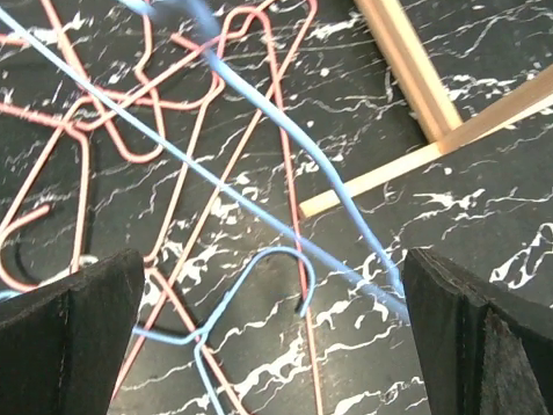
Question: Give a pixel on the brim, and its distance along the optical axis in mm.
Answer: I can't find the brim in this picture.

Question: In this picture, how far from the camera is the spot at column 405, row 113? Use mm.
Answer: Depth: 392 mm.

Question: What's the z-distance of the spot at column 109, row 288 from the camera? Use mm.
Answer: Maybe 122 mm.

Question: Is a blue hook visible? Reply YES or NO.
Answer: YES.

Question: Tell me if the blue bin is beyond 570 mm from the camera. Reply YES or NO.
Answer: I'd need a view that shows the blue bin, and this one doesn't.

